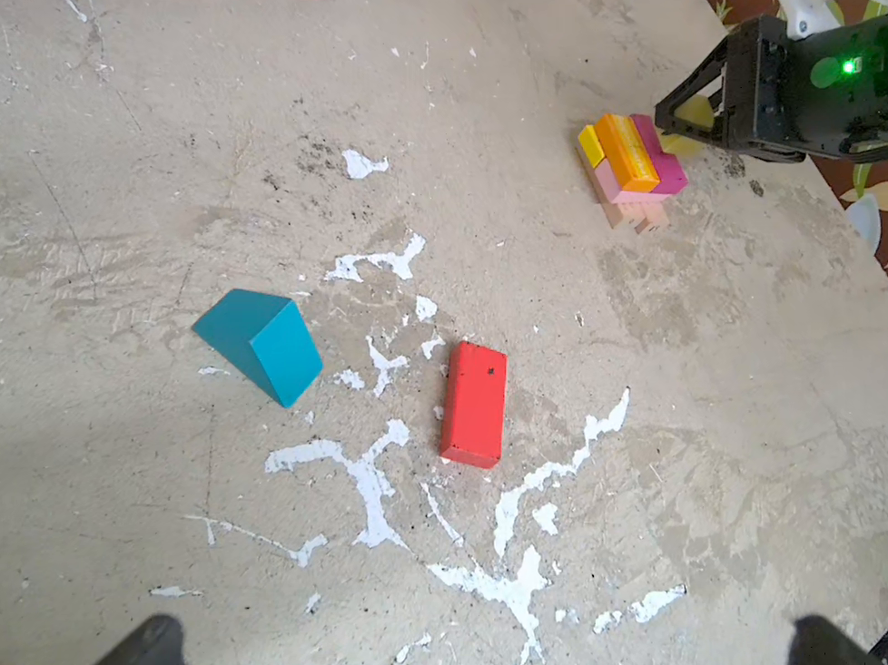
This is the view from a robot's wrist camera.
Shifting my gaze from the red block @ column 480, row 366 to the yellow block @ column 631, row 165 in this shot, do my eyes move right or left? Right.
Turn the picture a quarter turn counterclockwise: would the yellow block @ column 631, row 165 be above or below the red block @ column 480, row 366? Above.
